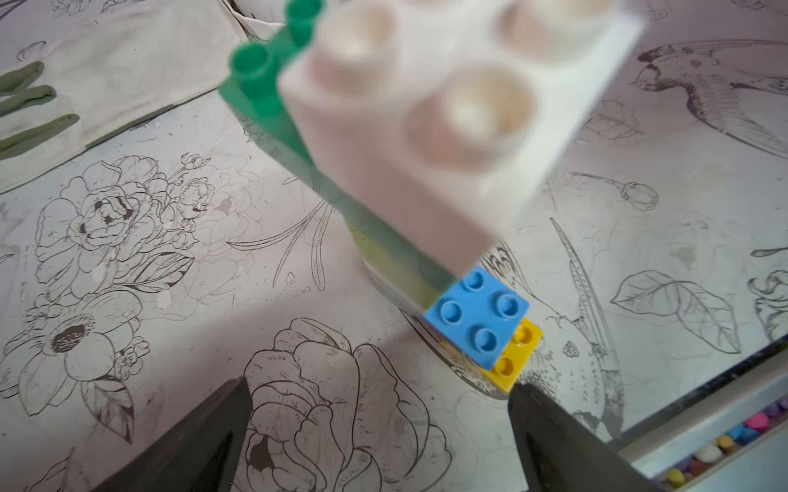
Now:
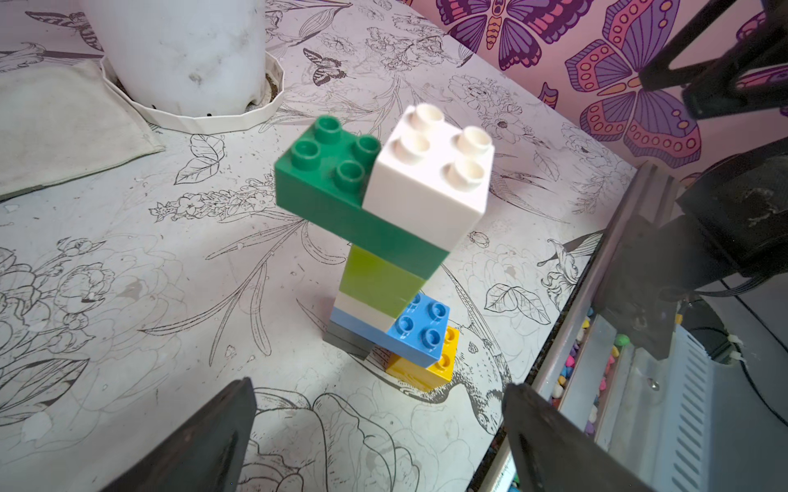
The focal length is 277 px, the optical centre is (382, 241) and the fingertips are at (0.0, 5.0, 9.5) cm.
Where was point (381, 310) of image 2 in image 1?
[405, 293]
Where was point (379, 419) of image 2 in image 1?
[419, 389]
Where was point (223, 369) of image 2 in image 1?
[283, 293]
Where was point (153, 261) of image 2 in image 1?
[242, 181]
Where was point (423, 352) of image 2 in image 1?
[469, 354]
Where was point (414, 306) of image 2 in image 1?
[471, 292]
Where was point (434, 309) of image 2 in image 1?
[501, 302]
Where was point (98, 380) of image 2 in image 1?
[198, 276]
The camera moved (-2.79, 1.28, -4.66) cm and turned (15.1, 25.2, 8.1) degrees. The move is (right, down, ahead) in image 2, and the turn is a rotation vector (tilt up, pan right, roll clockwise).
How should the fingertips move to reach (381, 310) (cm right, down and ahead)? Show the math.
In image 1: (405, 293)
Lens distortion: small
With the camera's turn undone = (405, 293) rotated by (-15.1, -25.2, -8.1) degrees = (289, 386)
Parallax in x = 289 − 381 = -92 px
Pixels from centre = 289 − 382 = -93 px
Depth = (focal length × move right − pixels from centre × move ahead) / parallax = (277 × (-2.79) − (-93) × (-4.66)) / (-92) = (-772.83 − 433.38) / (-92) = -1206.21 / (-92) = 13.1 cm
Right of the camera ≈ 0.0 cm
Down from the camera ≈ 3.1 cm
Offset = (right, down, depth) − fingertips = (0.0, 3.1, 13.1) − (0.0, 5.0, 9.5) = (0.0, -1.9, 3.6) cm
Between the fingers? no
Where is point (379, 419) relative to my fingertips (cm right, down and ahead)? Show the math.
In image 1: (419, 389)
Lens distortion: small
With the camera's turn undone = (419, 389) rotated by (-15.1, -25.2, -8.1) degrees = (321, 508)
Parallax in y = 508 − 419 = 89 px
Pixels from centre = 508 − 241 = 267 px
Depth = (focal length × move down − pixels from centre × move ahead) / parallax = (277 × 1.28 − 267 × (-4.66)) / 89 = (354.56 − (-1244.22)) / 89 = 1598.78 / 89 = 18.0 cm
Right of the camera ≈ -0.2 cm
Down from the camera ≈ 10.8 cm
Offset = (right, down, depth) − fingertips = (-0.2, 10.8, 18.0) − (0.0, 5.0, 9.5) = (-0.2, 5.8, 8.5) cm
Between the fingers? no
